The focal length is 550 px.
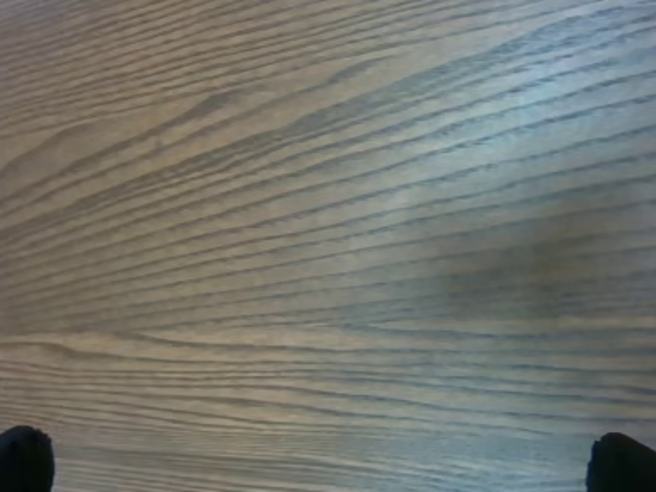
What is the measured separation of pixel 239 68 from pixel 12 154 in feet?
0.525

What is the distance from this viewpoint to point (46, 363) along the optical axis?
343 mm

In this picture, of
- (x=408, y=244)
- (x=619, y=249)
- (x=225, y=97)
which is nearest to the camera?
(x=619, y=249)

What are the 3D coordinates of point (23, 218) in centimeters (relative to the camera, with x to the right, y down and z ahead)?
(-18.5, -1.6, 33.4)

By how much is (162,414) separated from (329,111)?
7.67 inches

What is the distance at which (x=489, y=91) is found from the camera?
23.0 cm

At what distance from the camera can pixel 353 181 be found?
0.842ft

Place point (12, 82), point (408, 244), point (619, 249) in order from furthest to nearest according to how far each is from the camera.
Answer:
point (12, 82) > point (408, 244) > point (619, 249)

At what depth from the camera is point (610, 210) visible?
219mm

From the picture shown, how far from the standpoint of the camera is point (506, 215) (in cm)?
23.4

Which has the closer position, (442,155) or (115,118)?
(442,155)

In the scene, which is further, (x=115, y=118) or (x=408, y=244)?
(x=115, y=118)

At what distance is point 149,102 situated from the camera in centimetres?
29.2

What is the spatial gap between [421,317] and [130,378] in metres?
0.178

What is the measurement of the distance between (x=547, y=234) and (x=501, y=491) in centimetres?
12.0

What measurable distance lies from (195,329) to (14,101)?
0.174 metres

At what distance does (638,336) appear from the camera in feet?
0.726

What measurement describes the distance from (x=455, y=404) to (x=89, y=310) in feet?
0.705

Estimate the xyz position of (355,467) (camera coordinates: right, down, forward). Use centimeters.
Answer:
(1.4, 11.1, 27.5)

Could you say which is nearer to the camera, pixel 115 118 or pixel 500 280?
pixel 500 280

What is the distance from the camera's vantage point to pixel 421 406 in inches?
10.17

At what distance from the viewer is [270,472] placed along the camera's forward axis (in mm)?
294

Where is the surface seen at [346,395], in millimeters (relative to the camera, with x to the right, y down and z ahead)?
(9, 74, 272)
